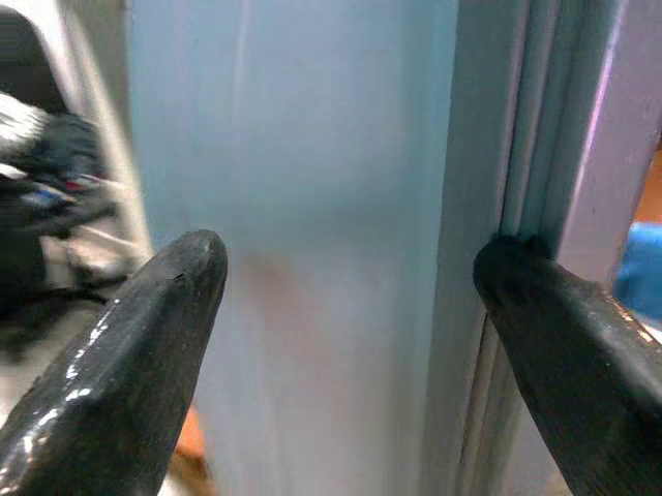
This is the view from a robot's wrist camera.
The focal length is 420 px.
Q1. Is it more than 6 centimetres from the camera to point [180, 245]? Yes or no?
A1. Yes.

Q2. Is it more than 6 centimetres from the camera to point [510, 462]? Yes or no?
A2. Yes.

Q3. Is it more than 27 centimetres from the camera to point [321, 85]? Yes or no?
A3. No.

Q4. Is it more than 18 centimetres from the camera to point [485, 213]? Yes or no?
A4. No.

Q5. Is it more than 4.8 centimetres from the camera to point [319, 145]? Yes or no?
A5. Yes.

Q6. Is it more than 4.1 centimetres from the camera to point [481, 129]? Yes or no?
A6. Yes.

